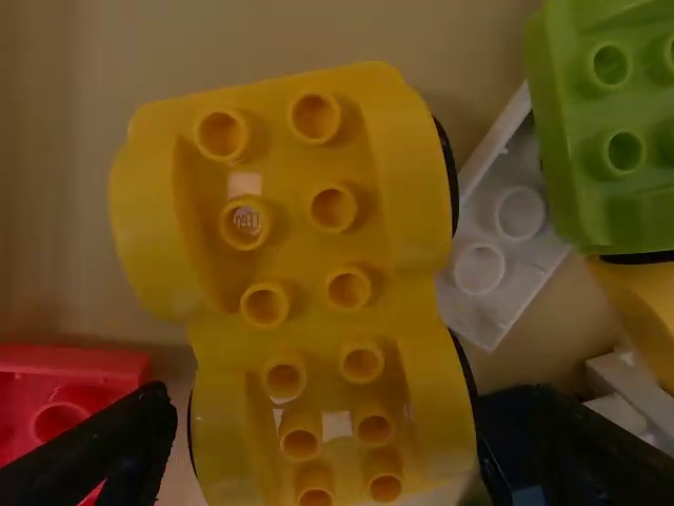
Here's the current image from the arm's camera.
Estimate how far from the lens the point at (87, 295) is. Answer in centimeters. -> 9.7 cm from the camera.
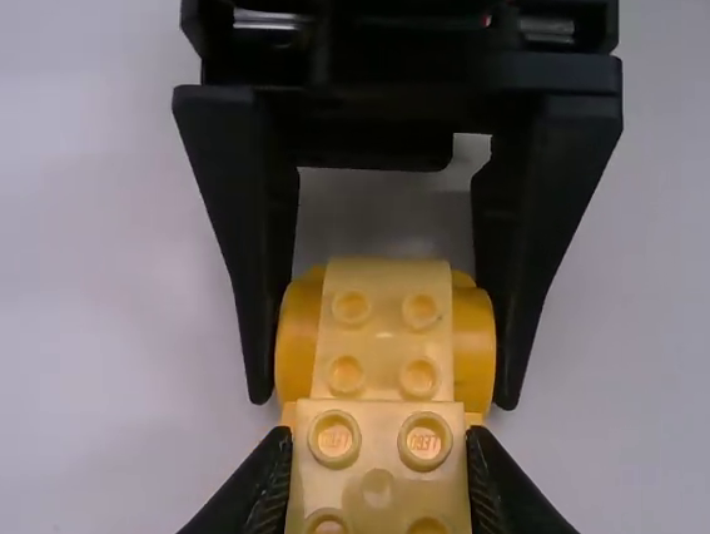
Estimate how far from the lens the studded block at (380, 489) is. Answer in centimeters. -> 8.6 cm from the camera.
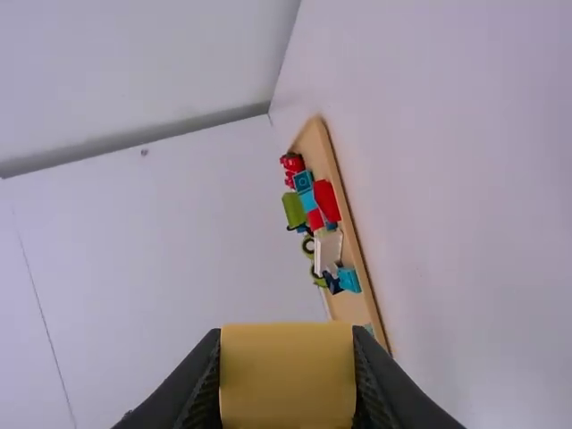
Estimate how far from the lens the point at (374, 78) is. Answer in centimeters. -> 31.6 cm from the camera.
